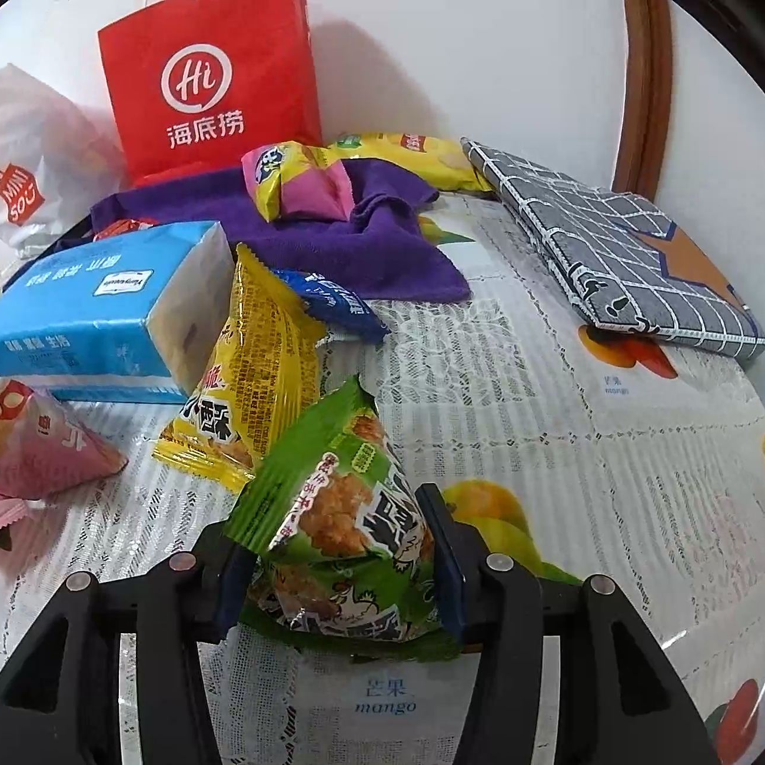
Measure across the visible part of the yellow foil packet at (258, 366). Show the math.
Actual size ≈ 7.8 cm
Edges: (213, 478), (291, 289)
Size in the image = √((291 - 213)² + (478 - 289)²) = 204 px
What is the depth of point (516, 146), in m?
0.366
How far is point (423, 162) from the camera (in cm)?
31.7
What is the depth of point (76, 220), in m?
0.333
